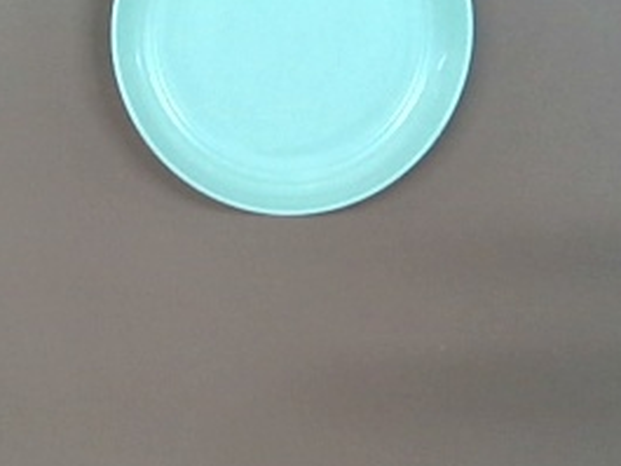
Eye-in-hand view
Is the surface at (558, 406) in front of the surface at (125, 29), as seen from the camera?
Nope.
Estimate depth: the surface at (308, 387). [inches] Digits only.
23.0
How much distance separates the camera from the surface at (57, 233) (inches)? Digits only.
21.4
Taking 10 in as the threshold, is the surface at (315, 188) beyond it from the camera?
Yep.
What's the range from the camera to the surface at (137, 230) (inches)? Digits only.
21.6
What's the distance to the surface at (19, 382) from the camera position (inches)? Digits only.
22.2
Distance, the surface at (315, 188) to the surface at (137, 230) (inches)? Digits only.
4.4
